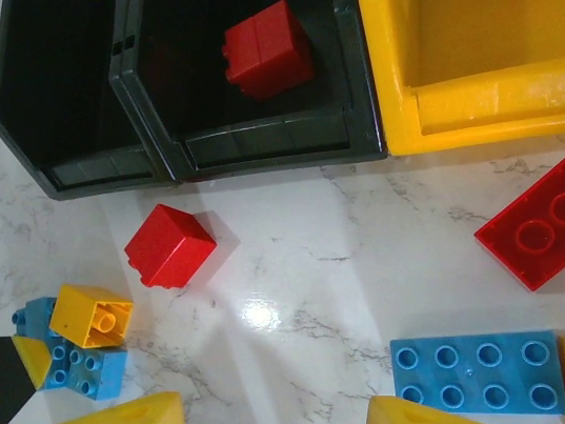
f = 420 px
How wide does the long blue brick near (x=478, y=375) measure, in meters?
0.031 meters.

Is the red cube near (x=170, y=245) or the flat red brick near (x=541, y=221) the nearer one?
The flat red brick.

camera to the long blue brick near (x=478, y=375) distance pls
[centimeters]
16.7 centimeters.

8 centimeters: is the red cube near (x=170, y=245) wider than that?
No.

